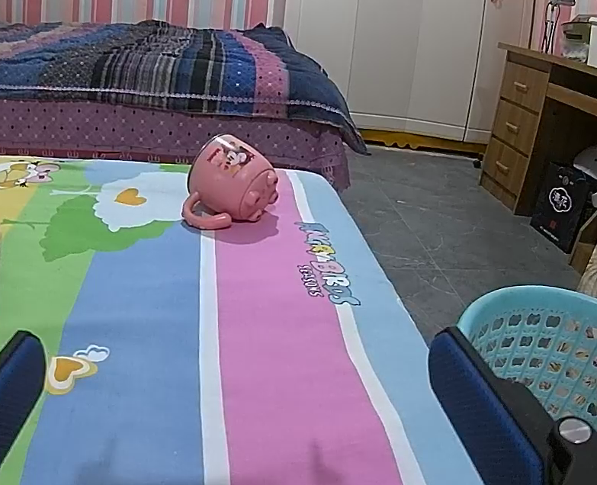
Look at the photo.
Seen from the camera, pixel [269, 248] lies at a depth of 441 mm.
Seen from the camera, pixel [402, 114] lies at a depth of 2692 mm.
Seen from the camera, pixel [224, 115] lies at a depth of 1166 mm.
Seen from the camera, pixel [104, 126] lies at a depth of 1138 mm.
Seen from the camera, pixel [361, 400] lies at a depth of 290 mm.
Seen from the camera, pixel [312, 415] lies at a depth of 274 mm.
